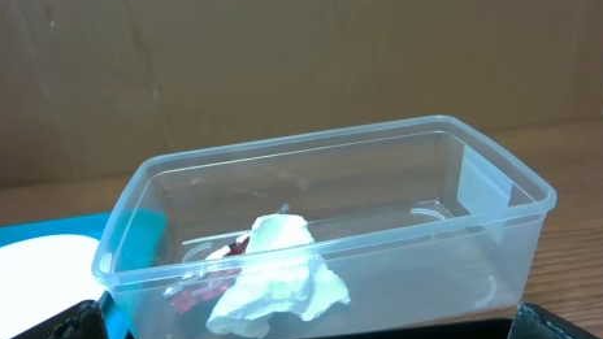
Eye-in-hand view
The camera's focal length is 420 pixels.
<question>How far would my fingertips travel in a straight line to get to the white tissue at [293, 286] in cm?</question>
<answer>around 19.8cm</answer>
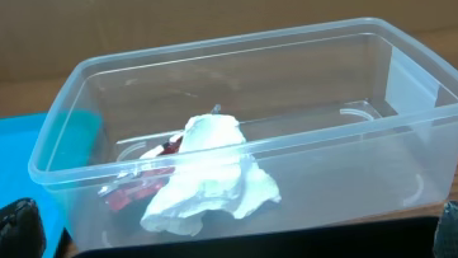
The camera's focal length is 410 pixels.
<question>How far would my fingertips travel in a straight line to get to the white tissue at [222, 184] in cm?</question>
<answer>around 19.7cm</answer>
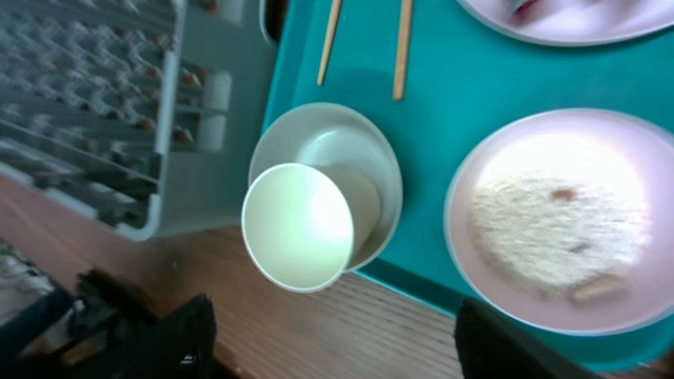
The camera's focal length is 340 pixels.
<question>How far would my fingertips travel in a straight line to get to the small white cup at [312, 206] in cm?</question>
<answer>around 12.7cm</answer>
